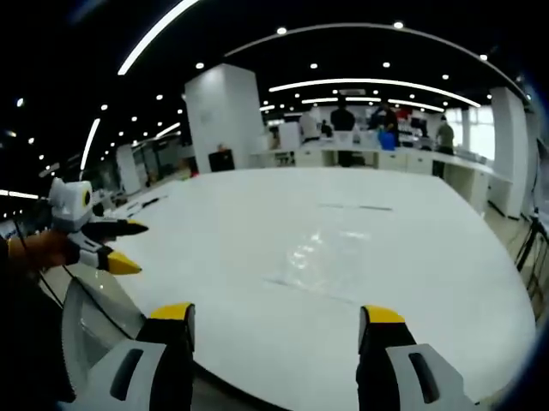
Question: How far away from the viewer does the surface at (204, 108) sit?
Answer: 270.9 cm

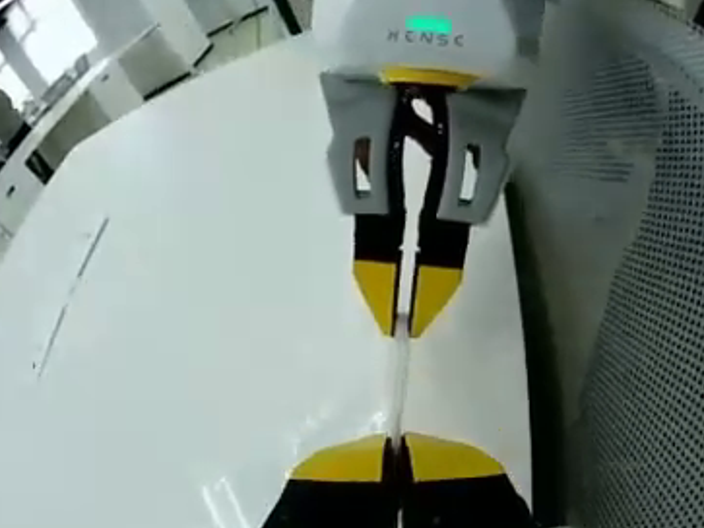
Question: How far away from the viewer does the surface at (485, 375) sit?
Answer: 23.2 cm

